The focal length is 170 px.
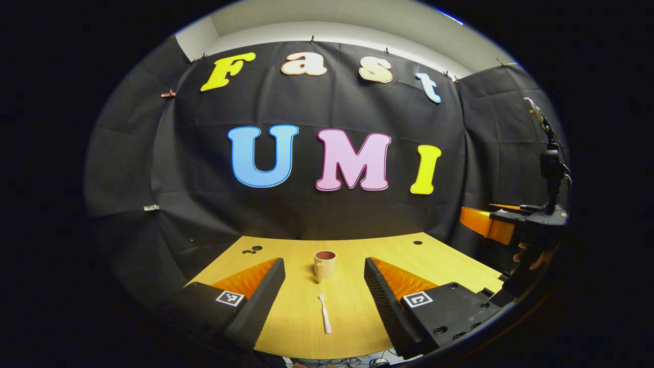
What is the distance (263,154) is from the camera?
0.67 metres

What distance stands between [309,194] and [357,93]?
0.60m

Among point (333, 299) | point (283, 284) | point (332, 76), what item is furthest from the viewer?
point (332, 76)

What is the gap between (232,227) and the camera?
0.73 m

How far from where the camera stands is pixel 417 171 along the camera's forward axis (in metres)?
0.77

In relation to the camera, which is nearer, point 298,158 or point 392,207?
point 298,158

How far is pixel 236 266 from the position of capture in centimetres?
48.4

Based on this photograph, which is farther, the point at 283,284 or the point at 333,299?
the point at 283,284

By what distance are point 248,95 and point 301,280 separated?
0.91 meters

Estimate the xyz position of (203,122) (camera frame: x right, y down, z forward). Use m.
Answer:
(-0.622, -0.378, 0.592)

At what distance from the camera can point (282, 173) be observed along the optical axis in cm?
70.0

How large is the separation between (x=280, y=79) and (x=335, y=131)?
1.365 ft

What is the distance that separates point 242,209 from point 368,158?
2.186ft

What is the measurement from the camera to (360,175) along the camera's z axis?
0.75 m

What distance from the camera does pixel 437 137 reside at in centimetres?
73.3

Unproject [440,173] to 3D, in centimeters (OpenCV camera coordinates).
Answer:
(66.9, -9.6, 78.2)

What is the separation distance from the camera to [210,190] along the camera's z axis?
669mm

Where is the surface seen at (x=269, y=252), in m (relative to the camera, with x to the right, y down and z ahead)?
(-0.248, 0.320, 0.641)

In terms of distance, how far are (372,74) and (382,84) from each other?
0.09 m

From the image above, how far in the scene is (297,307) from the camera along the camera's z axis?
1.057 feet

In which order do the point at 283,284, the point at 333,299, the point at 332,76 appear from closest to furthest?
the point at 333,299 < the point at 283,284 < the point at 332,76

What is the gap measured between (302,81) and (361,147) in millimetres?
472

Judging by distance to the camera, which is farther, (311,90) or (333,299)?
(311,90)
